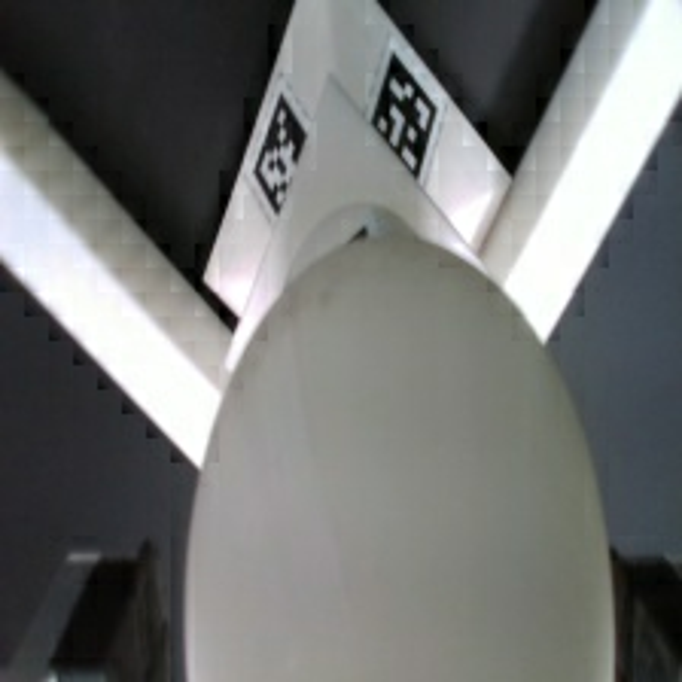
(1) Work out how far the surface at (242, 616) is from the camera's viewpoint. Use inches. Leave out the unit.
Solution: 2.4
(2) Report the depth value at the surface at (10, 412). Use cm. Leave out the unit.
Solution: 21.1
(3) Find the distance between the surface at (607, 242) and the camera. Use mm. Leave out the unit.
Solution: 197
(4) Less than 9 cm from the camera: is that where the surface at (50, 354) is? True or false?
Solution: False
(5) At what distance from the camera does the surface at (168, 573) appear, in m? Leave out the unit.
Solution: 0.230
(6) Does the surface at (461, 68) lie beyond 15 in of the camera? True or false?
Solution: False
